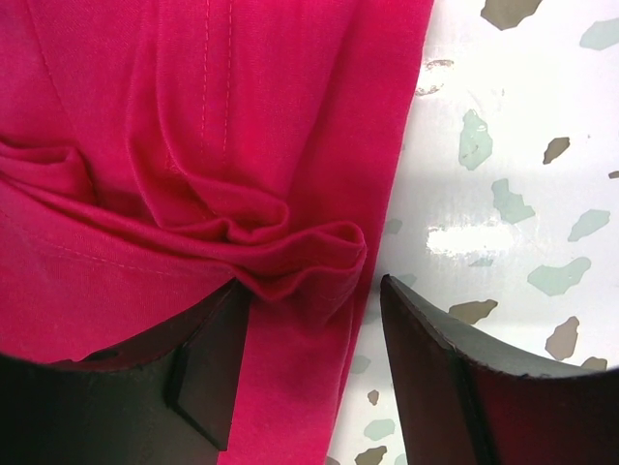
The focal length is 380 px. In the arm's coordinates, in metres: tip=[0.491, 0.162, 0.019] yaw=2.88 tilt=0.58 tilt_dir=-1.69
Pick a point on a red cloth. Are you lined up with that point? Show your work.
Red cloth: at (191, 144)
Going straight down, the gripper lands at: (313, 284)
Offset right in the image ≈ -0.038 m
Offset up in the image ≈ 0.054 m
Image right, in the arm's axes = (cos(yaw), sin(yaw)) = (cos(2.88), sin(2.88)) = (-0.966, 0.259)
Image up, in the arm's axes = (-sin(yaw), cos(yaw)) = (-0.259, -0.966)
Move = offset right × image right + offset up × image up = -0.038 × (-0.966, 0.259) + 0.054 × (-0.259, -0.966) = (0.023, -0.062) m
New position = tip + move = (0.491, 0.162) + (0.023, -0.062) = (0.514, 0.100) m
Distance to move = √(0.023² + (-0.062)²) = 0.066 m
Lined up (within 0.02 m)? 0.066 ≥ 0.02, so no
